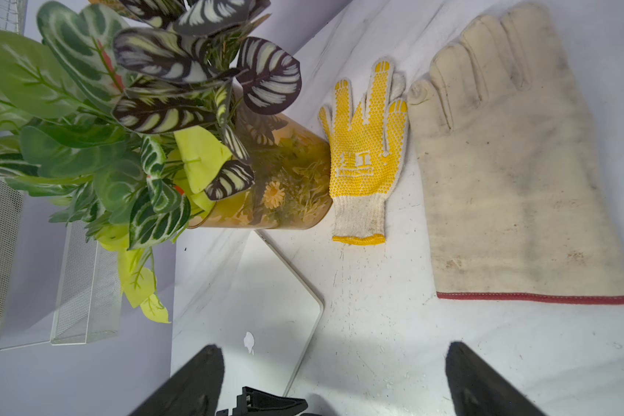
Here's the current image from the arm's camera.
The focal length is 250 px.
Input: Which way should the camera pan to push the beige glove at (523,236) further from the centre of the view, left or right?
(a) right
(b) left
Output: b
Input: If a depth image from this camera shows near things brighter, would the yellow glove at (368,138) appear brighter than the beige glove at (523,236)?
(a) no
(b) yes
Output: a
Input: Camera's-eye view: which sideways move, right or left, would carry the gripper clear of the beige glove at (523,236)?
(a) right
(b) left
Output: b
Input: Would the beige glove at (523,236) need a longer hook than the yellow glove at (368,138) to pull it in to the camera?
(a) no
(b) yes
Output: a
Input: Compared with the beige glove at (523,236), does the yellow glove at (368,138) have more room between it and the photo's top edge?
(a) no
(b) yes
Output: a
